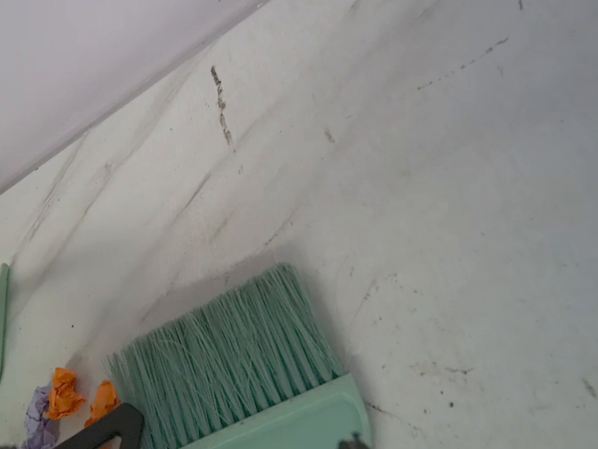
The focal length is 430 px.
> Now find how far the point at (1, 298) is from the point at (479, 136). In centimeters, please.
38.8 centimetres.
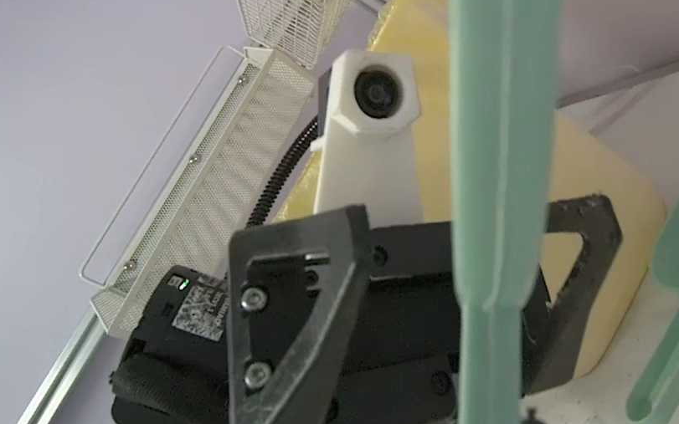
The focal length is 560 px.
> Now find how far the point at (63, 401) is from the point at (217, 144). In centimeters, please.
34.2 centimetres.
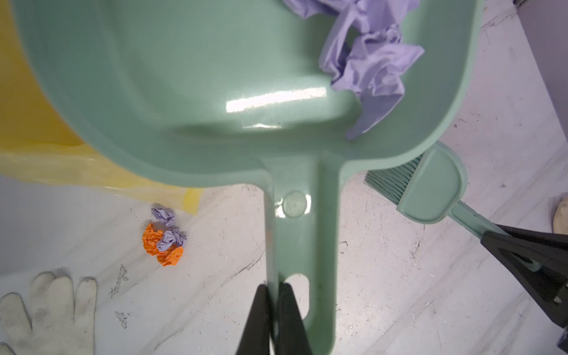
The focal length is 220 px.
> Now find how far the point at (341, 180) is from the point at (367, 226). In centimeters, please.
37.7 centimetres.
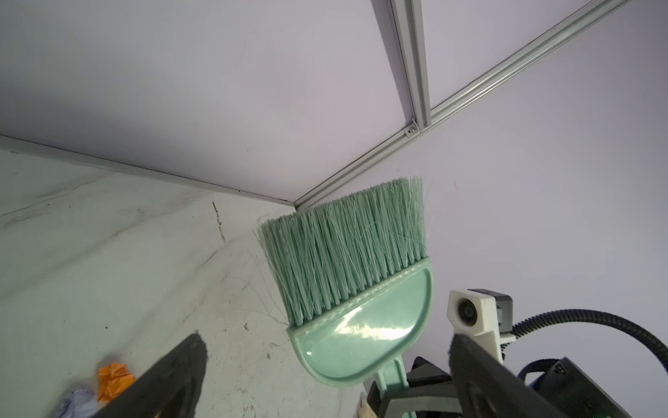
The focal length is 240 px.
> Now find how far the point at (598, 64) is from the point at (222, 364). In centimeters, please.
83.6 centimetres.
